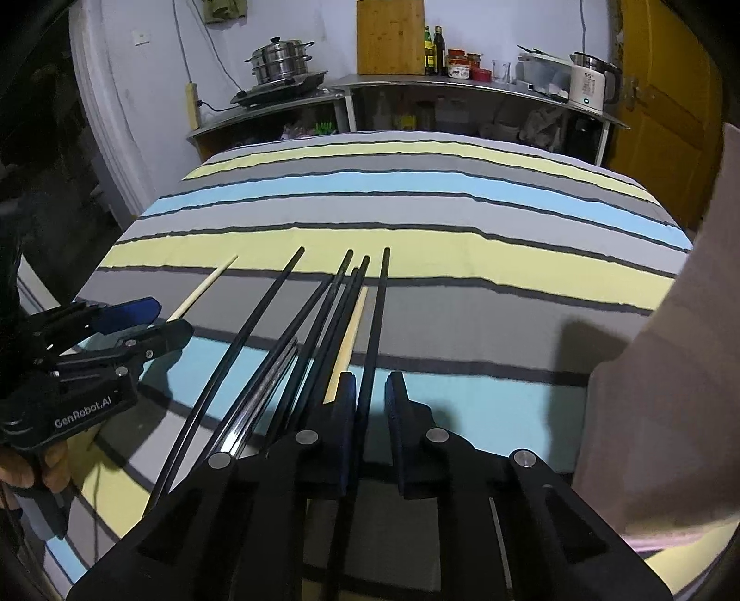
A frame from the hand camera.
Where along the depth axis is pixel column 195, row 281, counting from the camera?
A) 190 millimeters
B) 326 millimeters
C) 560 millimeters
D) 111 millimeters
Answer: A) 190 millimeters
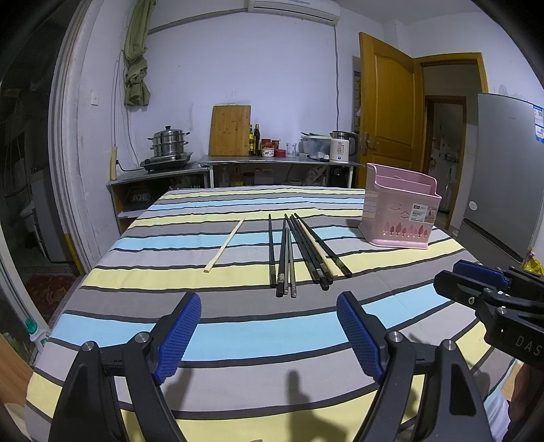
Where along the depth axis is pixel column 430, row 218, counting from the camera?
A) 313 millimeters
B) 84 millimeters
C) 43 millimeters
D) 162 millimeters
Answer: A) 313 millimeters
